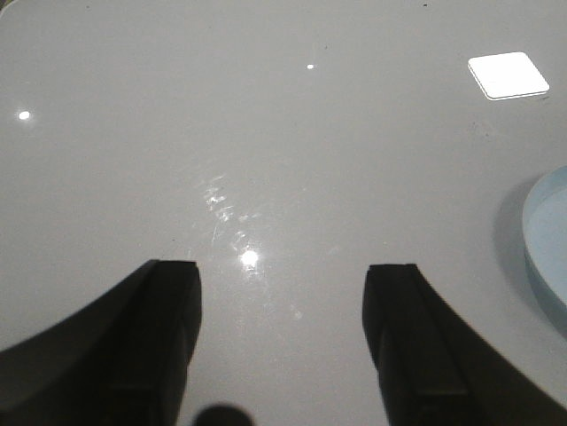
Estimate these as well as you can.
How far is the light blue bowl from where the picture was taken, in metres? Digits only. 0.387
